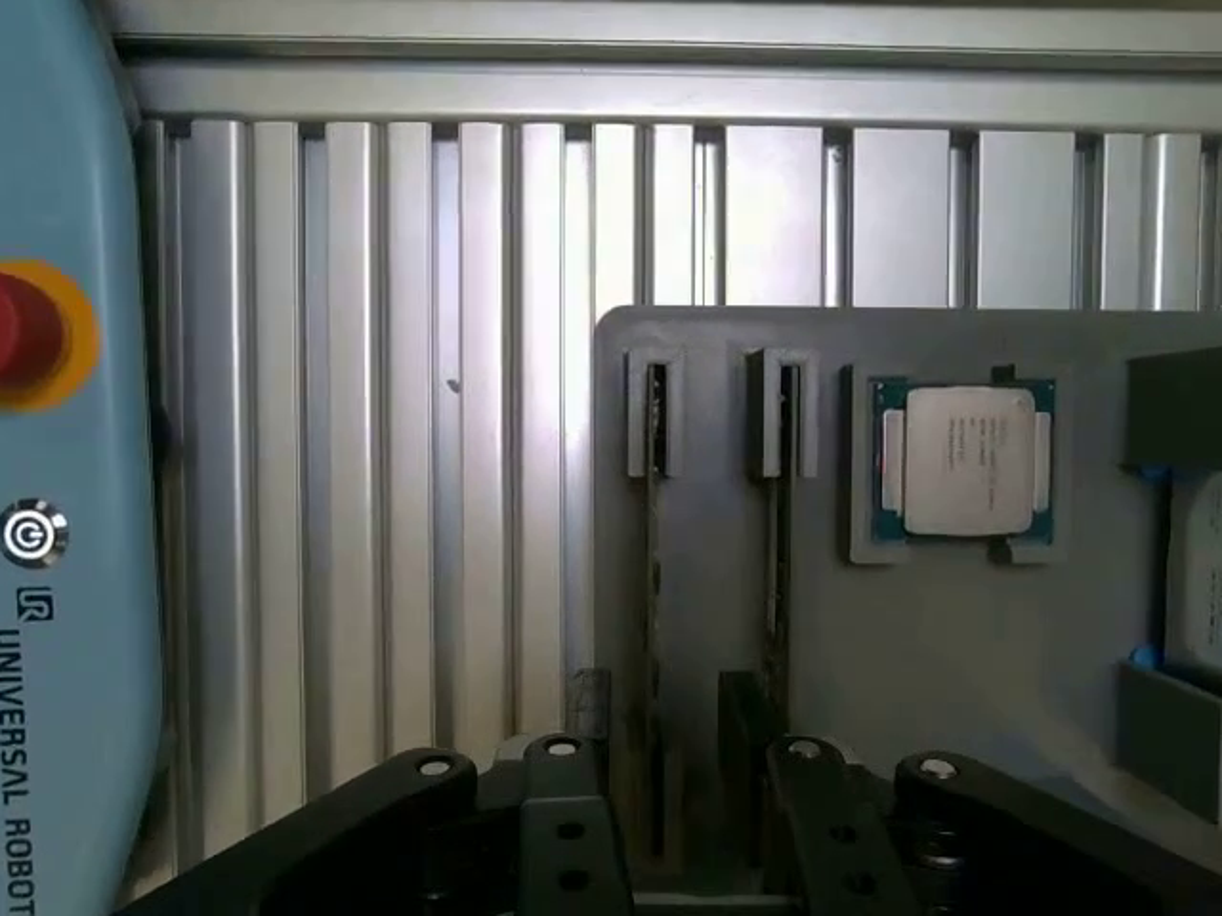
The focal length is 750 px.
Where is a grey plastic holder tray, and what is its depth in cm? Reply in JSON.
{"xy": [957, 649], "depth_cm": 22.7}
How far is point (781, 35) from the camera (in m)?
0.225
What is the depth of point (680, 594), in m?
0.224
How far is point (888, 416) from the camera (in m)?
0.212
